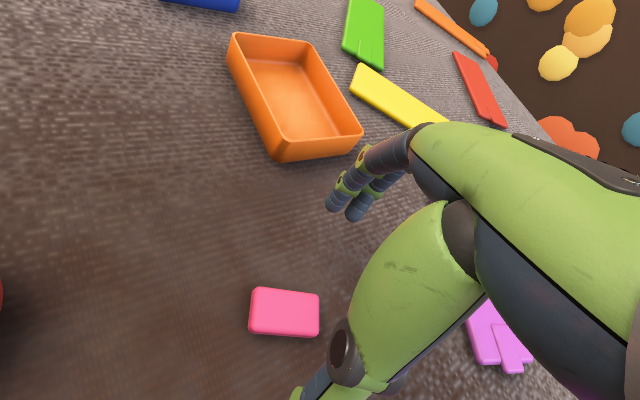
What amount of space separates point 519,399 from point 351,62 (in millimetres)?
441

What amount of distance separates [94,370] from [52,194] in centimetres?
11.1

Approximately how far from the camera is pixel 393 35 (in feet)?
1.89

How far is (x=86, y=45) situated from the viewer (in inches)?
10.40

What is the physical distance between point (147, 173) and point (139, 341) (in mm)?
117

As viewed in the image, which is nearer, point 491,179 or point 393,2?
point 491,179

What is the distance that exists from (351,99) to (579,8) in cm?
87.9

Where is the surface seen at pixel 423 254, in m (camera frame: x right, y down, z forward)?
(0.026, 0.014, 0.078)

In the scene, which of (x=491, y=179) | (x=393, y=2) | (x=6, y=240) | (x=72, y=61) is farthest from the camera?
(x=393, y=2)

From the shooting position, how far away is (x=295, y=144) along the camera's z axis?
27.2 centimetres

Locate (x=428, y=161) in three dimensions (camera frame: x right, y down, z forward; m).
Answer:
(0.035, -0.012, 0.099)

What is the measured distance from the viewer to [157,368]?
177mm

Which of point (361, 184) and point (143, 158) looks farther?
point (143, 158)

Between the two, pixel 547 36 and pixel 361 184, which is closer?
pixel 361 184

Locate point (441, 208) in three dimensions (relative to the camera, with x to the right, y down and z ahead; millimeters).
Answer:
(32, 2, 81)

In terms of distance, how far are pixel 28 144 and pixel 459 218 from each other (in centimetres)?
26.5

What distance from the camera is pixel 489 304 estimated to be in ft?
1.02

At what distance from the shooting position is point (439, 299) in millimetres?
77

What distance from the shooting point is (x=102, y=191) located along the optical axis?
8.33 inches

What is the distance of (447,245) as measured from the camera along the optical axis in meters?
0.08

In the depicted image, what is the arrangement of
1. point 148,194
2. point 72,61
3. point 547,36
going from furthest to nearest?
point 547,36 > point 72,61 > point 148,194

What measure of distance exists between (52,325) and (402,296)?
0.625 ft

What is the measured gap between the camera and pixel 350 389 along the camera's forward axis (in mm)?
102
